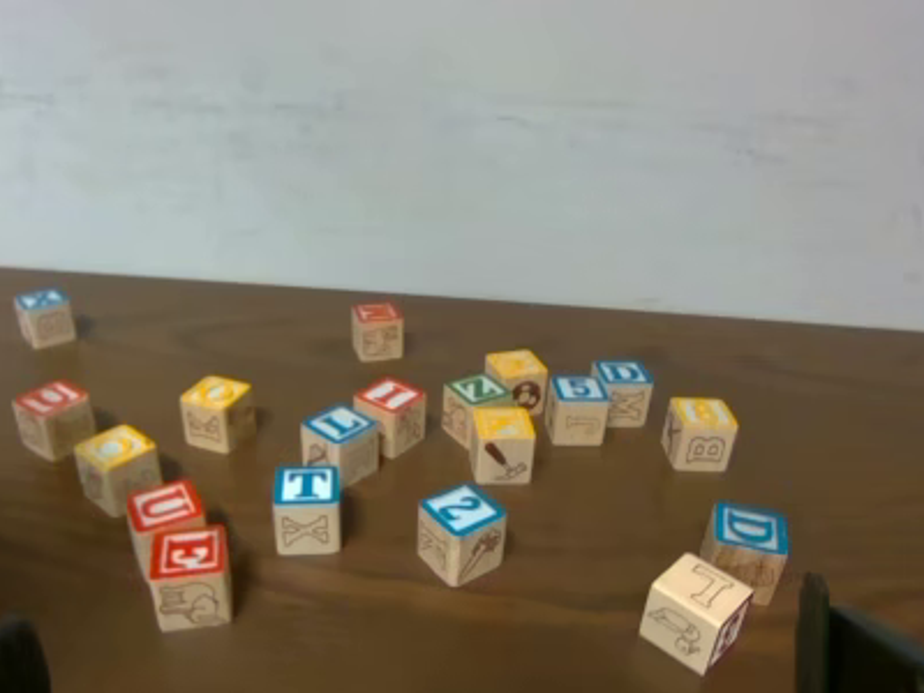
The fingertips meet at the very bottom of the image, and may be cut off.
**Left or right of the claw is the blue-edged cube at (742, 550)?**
right

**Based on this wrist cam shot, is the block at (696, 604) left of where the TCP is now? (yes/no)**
no

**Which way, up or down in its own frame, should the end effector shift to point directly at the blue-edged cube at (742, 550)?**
down

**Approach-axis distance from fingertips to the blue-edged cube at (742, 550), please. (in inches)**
7.8 inches

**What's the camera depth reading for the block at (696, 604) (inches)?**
11.6 inches

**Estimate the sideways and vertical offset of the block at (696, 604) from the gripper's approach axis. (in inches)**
right by 4.3 inches, down by 4.7 inches

